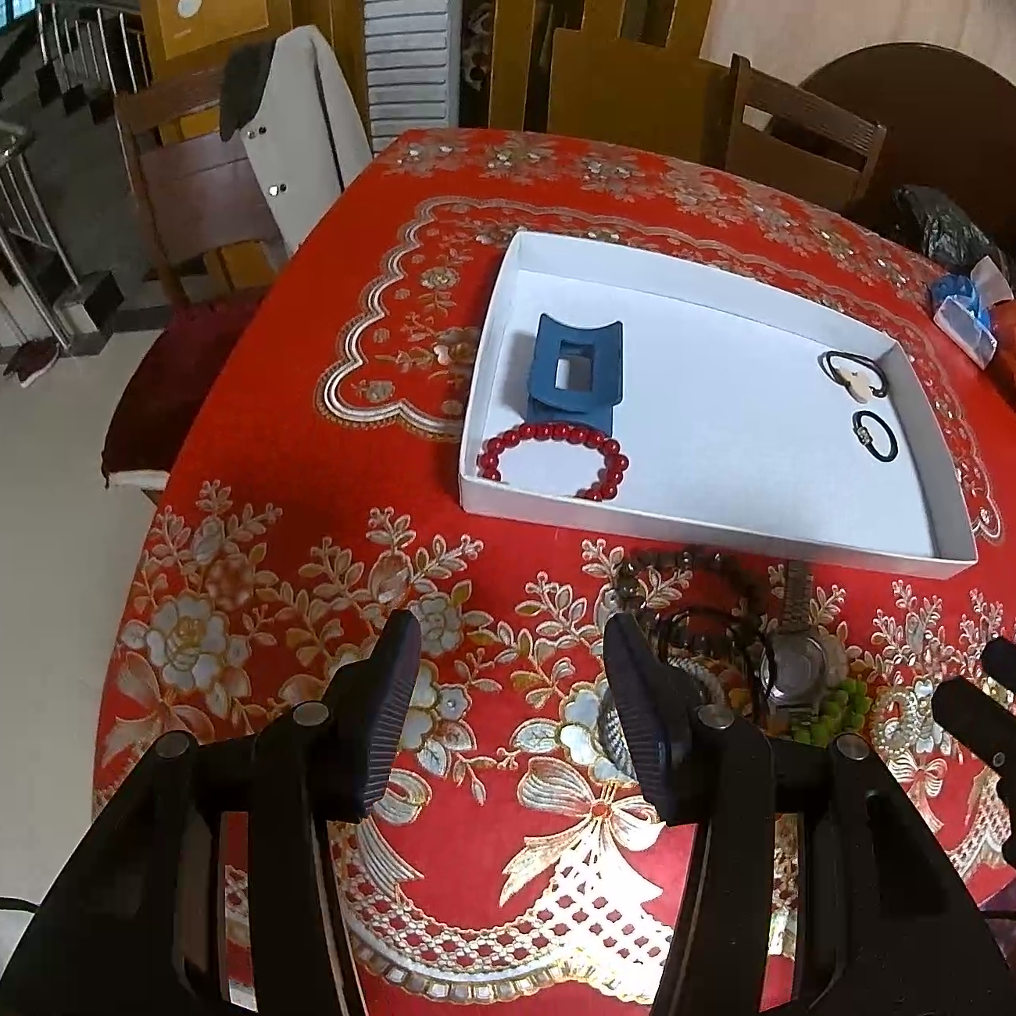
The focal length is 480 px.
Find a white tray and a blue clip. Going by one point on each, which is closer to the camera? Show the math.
White tray: at (739, 442), depth ≈ 26.1 cm
Blue clip: at (552, 403), depth ≈ 23.3 cm
Comparison: 23.3 < 26.1
Answer: blue clip
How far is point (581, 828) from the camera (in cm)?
16.8
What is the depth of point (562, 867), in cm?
16.0
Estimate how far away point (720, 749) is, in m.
0.067
